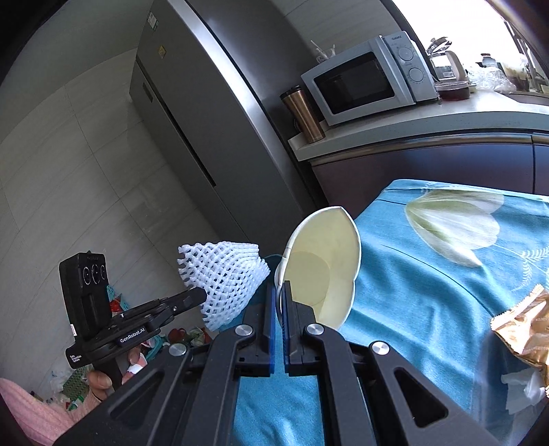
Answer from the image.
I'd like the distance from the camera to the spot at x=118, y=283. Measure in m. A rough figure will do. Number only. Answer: 1.06
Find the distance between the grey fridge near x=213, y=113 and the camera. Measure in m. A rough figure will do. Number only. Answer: 0.65
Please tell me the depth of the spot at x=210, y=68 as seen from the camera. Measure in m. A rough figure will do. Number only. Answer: 0.50
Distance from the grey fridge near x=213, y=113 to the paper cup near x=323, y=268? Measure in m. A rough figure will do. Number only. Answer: 0.73
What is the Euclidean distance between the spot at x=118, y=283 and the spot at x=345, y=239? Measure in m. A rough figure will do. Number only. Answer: 1.44
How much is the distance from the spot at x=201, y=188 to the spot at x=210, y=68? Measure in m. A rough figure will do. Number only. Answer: 0.73
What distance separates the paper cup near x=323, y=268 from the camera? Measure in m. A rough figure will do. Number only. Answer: 0.16
